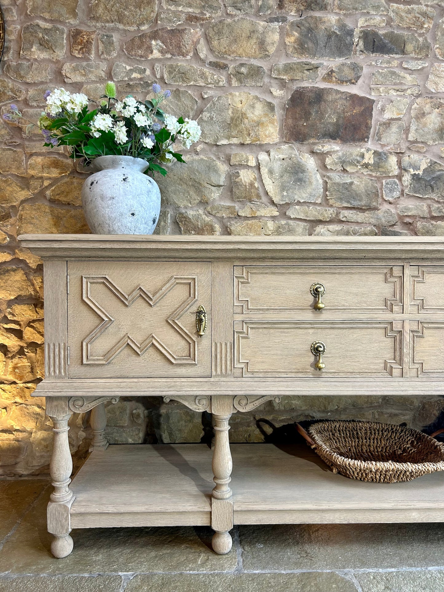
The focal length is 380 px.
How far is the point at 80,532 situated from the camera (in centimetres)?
164

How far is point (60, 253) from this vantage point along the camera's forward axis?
1.41 metres

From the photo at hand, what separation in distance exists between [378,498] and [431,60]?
2.16 metres

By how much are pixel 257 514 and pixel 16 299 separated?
1.58 metres

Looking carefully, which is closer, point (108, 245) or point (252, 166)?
point (108, 245)

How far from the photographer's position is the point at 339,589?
1.33 meters

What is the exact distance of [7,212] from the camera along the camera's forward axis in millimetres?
2018

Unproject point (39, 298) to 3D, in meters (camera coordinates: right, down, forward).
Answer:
(-0.96, 0.01, 2.03)

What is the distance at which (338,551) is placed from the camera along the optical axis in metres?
1.54

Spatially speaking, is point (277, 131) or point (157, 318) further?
point (277, 131)

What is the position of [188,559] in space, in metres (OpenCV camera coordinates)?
(-0.13, 1.01, 1.48)

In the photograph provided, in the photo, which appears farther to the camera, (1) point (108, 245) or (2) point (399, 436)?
(2) point (399, 436)

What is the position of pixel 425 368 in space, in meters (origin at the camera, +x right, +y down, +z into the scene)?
(0.80, 0.28, 1.50)

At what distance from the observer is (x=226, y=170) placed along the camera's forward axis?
2018 millimetres

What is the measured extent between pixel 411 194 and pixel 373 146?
1.08 ft

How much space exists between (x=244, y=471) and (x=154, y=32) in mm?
2203

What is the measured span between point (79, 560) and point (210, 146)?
1939mm

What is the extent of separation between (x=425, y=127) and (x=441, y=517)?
6.11ft

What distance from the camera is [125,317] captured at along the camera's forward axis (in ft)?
4.77

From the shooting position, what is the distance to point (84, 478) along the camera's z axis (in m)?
1.63

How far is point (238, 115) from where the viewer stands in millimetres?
1997
